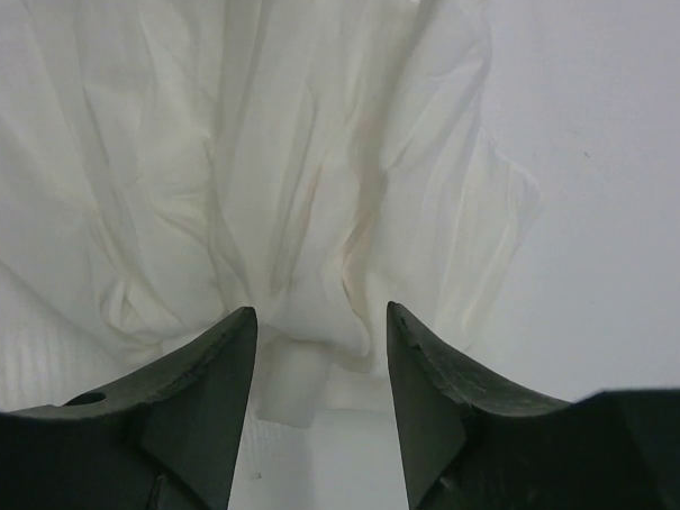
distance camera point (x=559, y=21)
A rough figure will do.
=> 32 centimetres
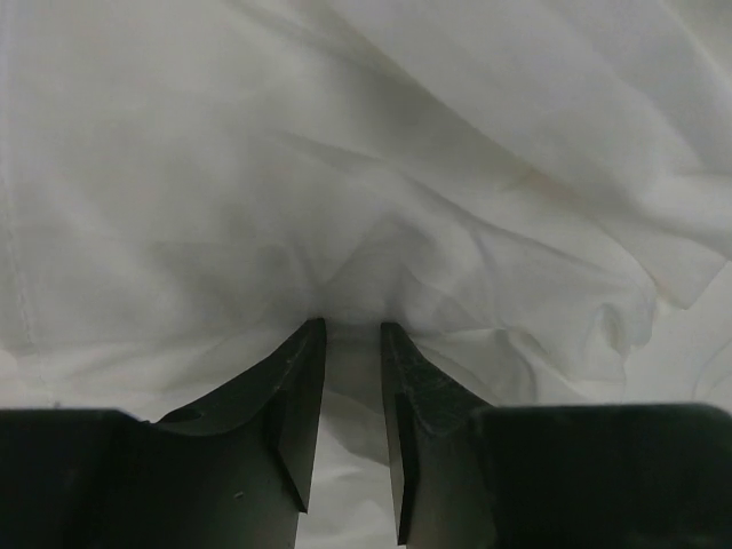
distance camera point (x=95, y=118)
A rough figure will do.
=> 13 centimetres
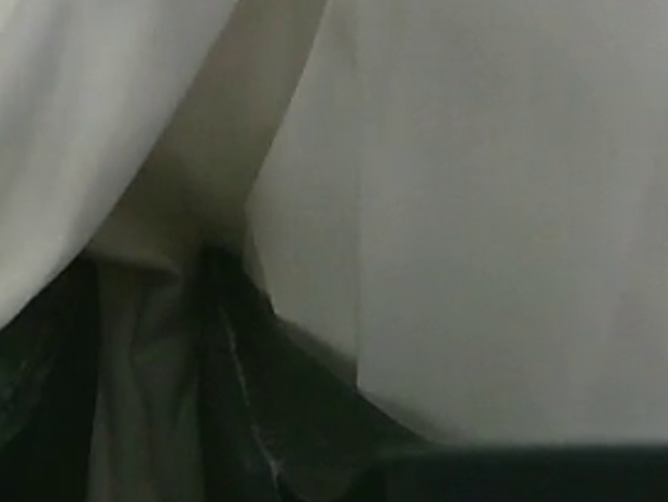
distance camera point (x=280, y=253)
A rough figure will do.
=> 14 centimetres
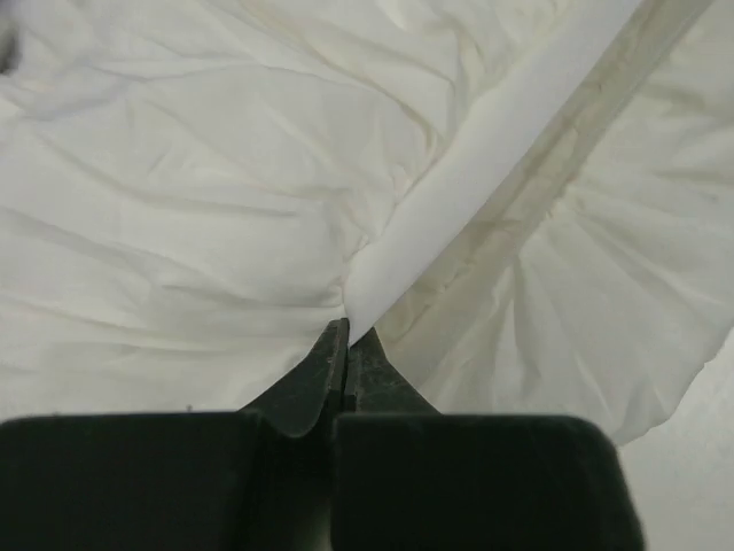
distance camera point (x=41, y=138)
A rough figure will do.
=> 21 centimetres
